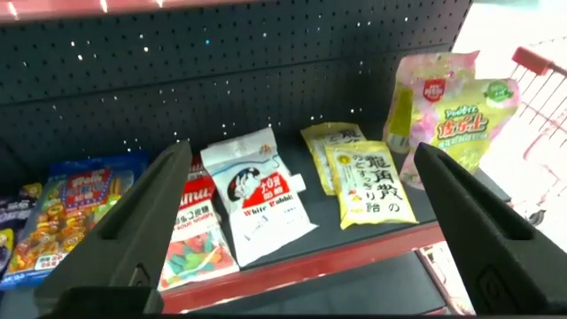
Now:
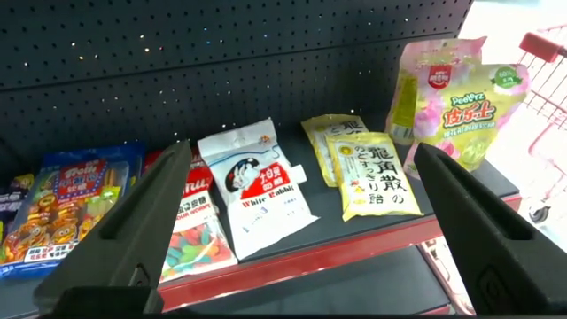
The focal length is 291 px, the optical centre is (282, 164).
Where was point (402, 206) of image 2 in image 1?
[398, 214]
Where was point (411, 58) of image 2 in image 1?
[407, 71]
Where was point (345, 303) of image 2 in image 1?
[343, 306]
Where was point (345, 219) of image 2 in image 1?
[343, 227]
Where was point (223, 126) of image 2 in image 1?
[224, 133]
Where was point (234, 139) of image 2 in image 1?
[235, 149]
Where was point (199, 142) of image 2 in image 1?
[202, 152]
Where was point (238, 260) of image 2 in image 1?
[240, 267]
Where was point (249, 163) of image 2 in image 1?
[250, 172]
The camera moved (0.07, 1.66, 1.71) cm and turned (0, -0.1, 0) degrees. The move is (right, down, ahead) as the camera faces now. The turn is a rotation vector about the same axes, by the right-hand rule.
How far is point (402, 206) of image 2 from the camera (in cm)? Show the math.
In image 1: (398, 214)
Lens distortion: small
Without the rotation = (398, 214) rotated by (0, 0.1, 0) degrees = (399, 214)
Shift in y = 214 - 206 = 8 px, too small to triangulate
Depth by eye: about 48.3 cm
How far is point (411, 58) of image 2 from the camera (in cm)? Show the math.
In image 1: (407, 71)
Lens distortion: small
Without the rotation = (407, 71) rotated by (0, 0.1, 0) degrees = (408, 71)
Shift in y = 71 - 58 = 13 px
Pixels from centre = 71 - 164 = -93 px
Depth = (focal length * move down - pixels from centre * move ahead) / shift = (291 * 1.66 - (-93) * 1.71) / 13 = (483.06 - (-159.03)) / 13 = 642.09 / 13 = 49.4 cm
